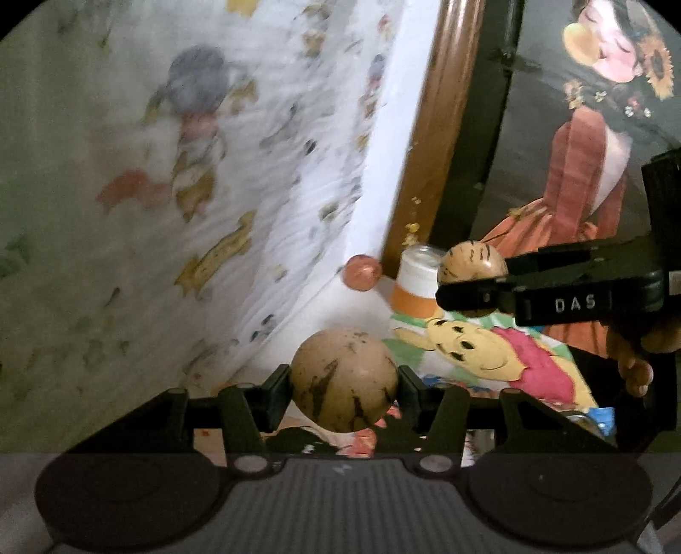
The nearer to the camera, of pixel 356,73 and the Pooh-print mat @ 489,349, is pixel 356,73.
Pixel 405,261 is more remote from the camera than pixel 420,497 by 43 centimeters.
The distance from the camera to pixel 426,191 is 52 centimeters.
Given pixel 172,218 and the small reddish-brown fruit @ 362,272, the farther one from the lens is the small reddish-brown fruit @ 362,272.
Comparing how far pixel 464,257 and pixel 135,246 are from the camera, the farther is pixel 464,257.
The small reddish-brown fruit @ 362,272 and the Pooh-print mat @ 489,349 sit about 24 centimeters from each other.
